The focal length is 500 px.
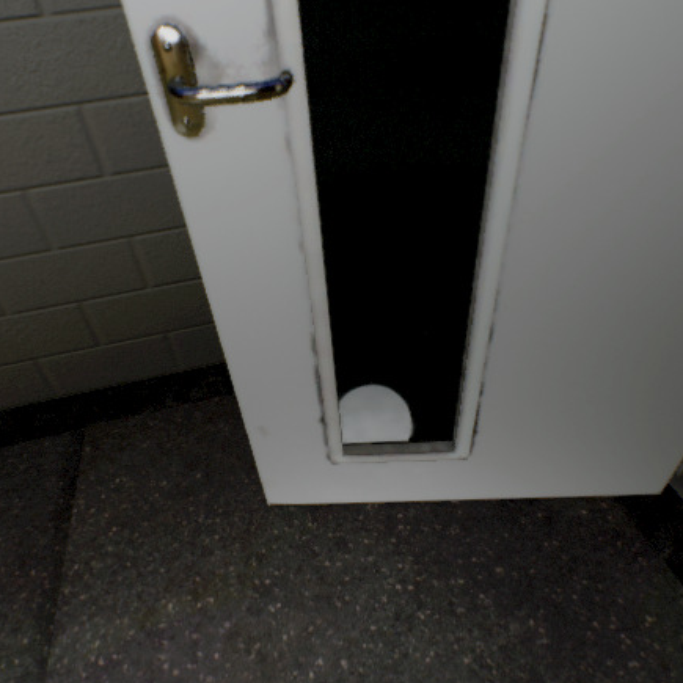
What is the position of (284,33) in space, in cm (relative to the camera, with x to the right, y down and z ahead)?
(-7, -36, 62)

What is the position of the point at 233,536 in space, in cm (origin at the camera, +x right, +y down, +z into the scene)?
(-27, 49, 122)

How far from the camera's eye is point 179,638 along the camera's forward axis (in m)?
1.03

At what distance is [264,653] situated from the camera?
100 centimetres

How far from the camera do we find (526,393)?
1012 mm

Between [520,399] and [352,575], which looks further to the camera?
[352,575]

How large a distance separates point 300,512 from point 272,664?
1.17 ft

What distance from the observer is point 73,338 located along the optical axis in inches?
60.5

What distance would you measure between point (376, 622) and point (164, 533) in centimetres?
57

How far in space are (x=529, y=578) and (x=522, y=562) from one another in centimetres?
4

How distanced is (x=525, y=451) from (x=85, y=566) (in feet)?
3.54

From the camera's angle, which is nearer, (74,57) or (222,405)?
(74,57)

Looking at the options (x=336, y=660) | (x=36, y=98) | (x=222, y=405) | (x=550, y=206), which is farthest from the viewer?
(x=222, y=405)

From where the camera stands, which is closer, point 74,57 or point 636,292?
point 636,292

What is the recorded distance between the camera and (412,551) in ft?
3.79

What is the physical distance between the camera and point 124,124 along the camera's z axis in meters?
1.24

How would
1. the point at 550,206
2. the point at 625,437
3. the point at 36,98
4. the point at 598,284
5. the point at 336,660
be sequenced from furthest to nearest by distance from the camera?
the point at 36,98, the point at 625,437, the point at 336,660, the point at 598,284, the point at 550,206

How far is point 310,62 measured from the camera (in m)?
0.68

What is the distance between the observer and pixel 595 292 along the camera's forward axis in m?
0.86

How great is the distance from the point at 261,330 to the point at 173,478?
0.68 metres

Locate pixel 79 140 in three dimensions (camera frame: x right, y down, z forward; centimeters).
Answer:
(-63, -48, 124)

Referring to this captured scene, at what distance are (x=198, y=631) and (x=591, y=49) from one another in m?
1.23

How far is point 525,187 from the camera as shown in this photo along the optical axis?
0.75 metres
